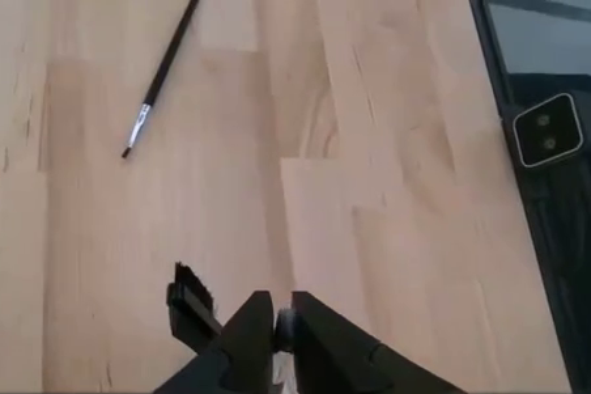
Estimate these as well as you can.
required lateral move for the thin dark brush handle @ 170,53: left
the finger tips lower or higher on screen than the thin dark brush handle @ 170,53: lower
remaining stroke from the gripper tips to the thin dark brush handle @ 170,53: 19.4 cm
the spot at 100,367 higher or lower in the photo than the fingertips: lower
